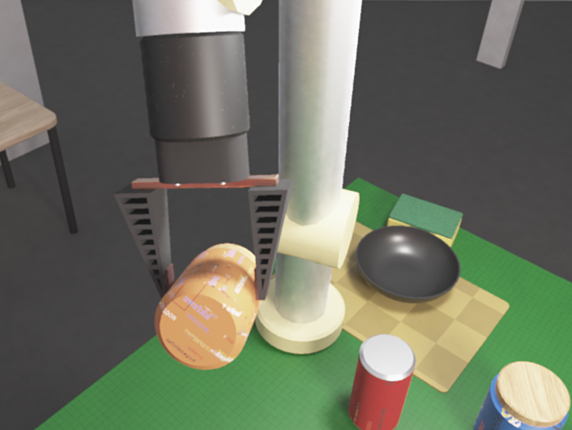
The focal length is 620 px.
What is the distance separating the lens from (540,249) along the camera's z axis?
86.89 inches

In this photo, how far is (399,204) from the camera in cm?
107.9

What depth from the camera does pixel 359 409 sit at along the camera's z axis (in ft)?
2.512

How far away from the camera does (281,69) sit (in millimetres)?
614

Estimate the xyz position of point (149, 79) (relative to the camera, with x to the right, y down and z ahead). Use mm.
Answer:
(-93, -92, 419)

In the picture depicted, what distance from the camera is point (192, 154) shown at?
43.7cm

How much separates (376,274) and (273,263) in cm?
54.8

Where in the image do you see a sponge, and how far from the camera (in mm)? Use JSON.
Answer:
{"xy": [426, 217], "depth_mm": 1054}

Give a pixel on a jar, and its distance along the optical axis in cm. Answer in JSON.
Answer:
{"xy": [522, 409], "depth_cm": 69.7}

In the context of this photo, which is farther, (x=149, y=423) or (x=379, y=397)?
(x=149, y=423)

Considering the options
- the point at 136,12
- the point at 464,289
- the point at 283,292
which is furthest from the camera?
the point at 464,289

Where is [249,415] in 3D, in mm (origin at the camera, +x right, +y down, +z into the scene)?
(-47, 256, 796)

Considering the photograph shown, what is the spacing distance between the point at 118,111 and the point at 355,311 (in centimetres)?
211.4

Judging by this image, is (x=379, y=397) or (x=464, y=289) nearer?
(x=379, y=397)

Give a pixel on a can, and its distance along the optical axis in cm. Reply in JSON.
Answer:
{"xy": [381, 383], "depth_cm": 71.4}

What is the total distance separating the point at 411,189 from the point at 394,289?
1519 millimetres

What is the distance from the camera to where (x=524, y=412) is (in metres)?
0.694

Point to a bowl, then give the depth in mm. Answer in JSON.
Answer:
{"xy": [407, 264], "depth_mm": 1014}

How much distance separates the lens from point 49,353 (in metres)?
1.759

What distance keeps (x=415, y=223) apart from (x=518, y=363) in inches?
13.54

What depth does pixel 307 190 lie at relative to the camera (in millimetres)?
703
